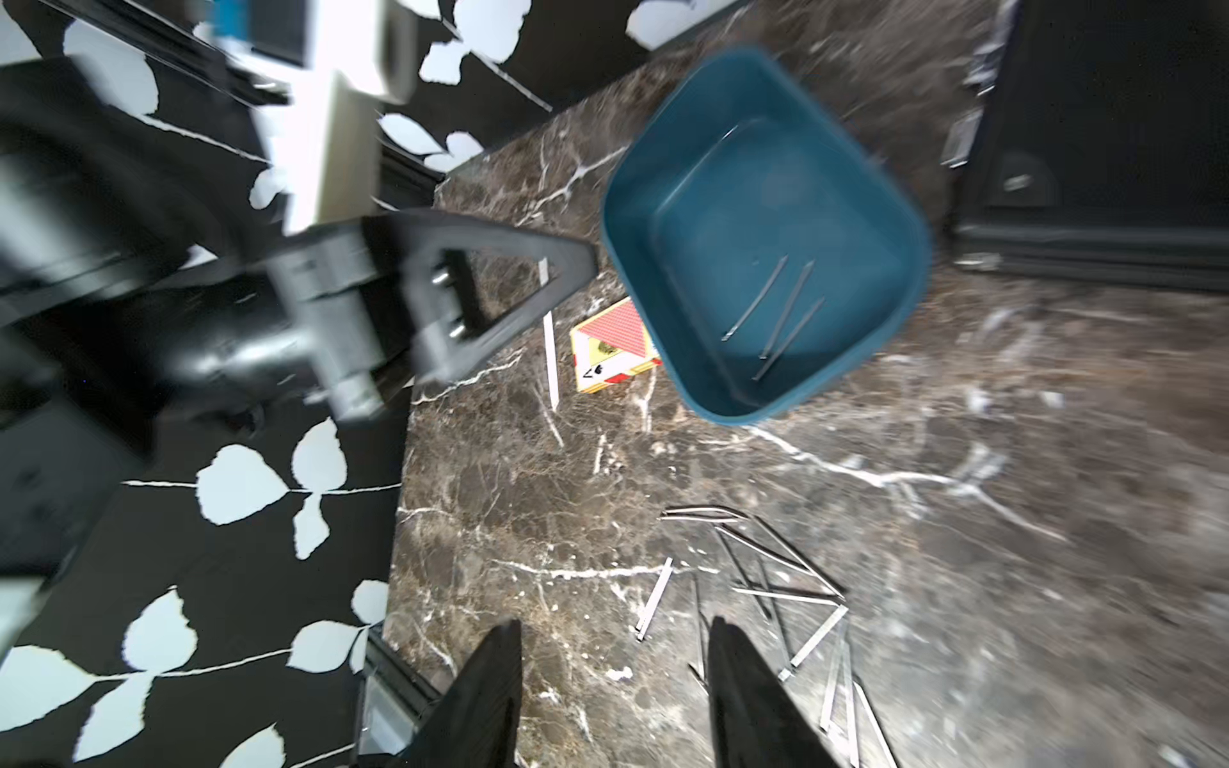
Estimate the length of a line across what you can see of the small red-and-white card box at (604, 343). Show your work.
Physical size ≈ 7.1 cm
Edges: (592, 316), (622, 382)
Size in the image = √((622 − 592)² + (382 − 316)²) = 72 px
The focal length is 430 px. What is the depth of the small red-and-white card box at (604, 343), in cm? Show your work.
Distance = focal length × physical size / size in the image = 430 × 7.1 / 72 = 42.4 cm
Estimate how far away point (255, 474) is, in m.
0.606
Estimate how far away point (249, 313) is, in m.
0.174
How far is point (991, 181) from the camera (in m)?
0.207
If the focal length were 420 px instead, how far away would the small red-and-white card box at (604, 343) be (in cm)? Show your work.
Distance = focal length × physical size / size in the image = 420 × 7.1 / 72 = 41.4 cm
